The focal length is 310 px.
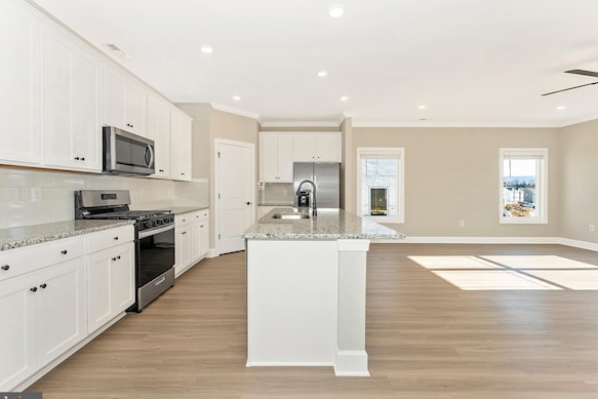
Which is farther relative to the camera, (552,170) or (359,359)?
(552,170)

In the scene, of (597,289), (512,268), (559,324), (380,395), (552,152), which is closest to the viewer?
(380,395)

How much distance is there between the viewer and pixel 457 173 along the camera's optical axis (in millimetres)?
6589

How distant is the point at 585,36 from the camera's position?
2.89 metres

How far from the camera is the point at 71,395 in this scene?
1747 millimetres

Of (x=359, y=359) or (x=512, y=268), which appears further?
(x=512, y=268)

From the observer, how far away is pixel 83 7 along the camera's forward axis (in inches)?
95.8

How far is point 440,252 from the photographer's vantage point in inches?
223

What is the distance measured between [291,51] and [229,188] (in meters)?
2.88

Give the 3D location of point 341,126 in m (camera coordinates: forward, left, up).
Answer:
(6.42, -0.89, 1.54)

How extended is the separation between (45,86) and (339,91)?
138 inches

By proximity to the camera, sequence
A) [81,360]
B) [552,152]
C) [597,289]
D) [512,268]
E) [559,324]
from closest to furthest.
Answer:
1. [81,360]
2. [559,324]
3. [597,289]
4. [512,268]
5. [552,152]

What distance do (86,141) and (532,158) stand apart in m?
7.98

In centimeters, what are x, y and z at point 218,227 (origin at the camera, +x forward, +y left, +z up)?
(529, 138, -48)

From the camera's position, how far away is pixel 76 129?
2459 millimetres

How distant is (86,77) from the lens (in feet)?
8.43

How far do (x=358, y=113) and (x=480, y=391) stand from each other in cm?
495

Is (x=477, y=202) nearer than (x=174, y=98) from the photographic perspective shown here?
No

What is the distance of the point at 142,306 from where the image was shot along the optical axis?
289cm

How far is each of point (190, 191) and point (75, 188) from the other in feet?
7.51

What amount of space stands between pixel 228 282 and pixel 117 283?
1440 mm

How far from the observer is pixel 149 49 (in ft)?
10.4

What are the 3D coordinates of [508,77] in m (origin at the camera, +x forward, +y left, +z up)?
(3.97, -2.74, 1.60)
